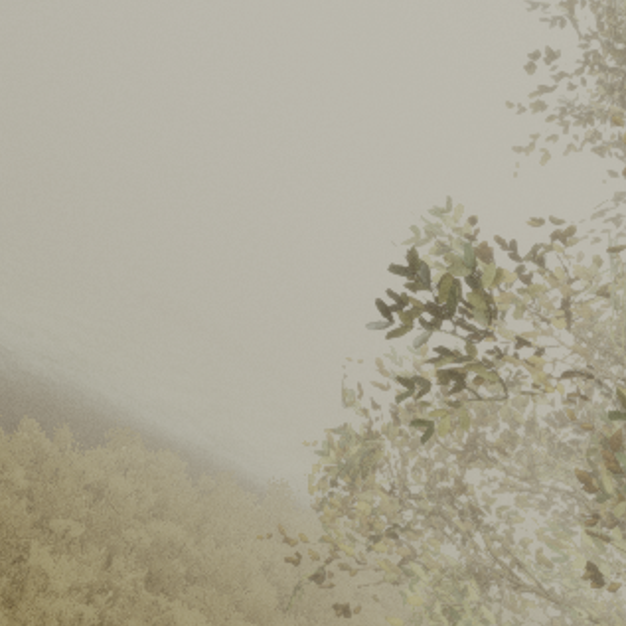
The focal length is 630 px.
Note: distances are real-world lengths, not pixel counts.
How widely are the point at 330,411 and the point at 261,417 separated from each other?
31.9 metres

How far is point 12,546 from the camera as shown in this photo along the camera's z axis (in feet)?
22.6

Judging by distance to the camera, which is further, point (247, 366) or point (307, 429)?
point (247, 366)

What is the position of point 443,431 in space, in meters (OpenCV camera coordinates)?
(0.84, 0.79, 4.45)

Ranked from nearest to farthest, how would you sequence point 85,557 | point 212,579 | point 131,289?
point 85,557, point 212,579, point 131,289

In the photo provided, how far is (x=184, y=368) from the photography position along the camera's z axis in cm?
3368

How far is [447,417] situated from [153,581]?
18.1 ft

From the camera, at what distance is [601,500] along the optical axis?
4861 millimetres

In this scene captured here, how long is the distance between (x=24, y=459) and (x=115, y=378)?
11539 millimetres

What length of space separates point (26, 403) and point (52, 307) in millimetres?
15877

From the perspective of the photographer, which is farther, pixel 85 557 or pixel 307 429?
pixel 307 429

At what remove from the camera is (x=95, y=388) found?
1691 cm

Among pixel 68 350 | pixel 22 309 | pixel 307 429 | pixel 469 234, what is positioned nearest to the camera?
pixel 469 234

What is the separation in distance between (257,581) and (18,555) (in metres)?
4.49

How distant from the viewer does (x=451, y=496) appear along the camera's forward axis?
7.78 m

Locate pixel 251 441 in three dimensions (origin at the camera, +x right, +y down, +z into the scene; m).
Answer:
(-2.48, 4.88, 24.27)

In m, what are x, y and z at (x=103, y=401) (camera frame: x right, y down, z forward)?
(-5.51, 2.32, 15.97)

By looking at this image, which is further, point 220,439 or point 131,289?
point 131,289

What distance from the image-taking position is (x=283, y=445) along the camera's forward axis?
28.3m

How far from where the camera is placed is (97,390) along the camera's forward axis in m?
16.8

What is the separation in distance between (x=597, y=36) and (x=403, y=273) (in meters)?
3.80

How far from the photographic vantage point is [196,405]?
24.6 m

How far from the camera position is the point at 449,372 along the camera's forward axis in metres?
4.38
